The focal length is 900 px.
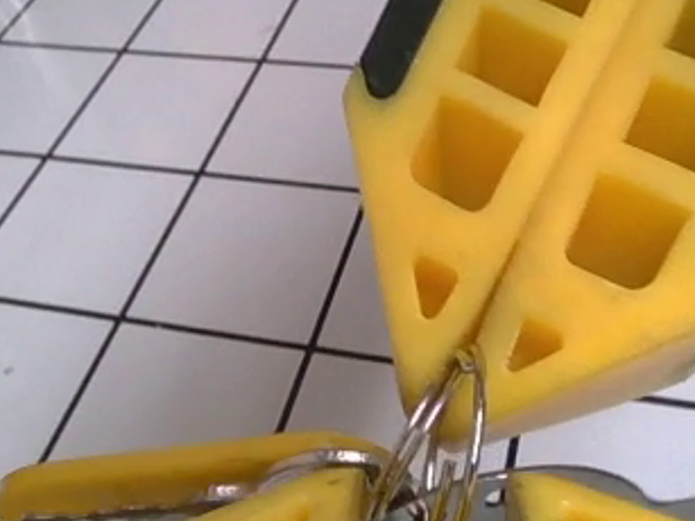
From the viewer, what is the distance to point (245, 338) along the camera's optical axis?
1.412ft

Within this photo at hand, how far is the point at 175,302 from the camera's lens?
1.483 ft

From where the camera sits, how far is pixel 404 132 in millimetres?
100

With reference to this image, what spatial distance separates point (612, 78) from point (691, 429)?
305 mm

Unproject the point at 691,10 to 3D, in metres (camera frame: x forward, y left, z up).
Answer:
(0.095, -0.038, 0.028)

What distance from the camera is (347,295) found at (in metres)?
0.44

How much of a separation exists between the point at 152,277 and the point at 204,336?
0.05 metres

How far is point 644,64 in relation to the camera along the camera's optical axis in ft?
0.30

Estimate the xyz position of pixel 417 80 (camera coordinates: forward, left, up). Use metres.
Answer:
(0.100, -0.008, 0.020)

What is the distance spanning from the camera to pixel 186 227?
484mm

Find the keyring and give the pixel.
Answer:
[449, 467]

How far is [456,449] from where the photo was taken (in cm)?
9.9

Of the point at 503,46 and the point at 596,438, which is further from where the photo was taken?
the point at 596,438

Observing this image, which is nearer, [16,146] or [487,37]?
[487,37]

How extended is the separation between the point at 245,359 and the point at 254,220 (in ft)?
0.28

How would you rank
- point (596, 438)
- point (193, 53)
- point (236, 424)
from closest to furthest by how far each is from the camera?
1. point (596, 438)
2. point (236, 424)
3. point (193, 53)

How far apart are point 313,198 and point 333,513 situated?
0.40 metres

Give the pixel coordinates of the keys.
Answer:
(189, 483)

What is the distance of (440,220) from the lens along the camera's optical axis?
9.8 centimetres
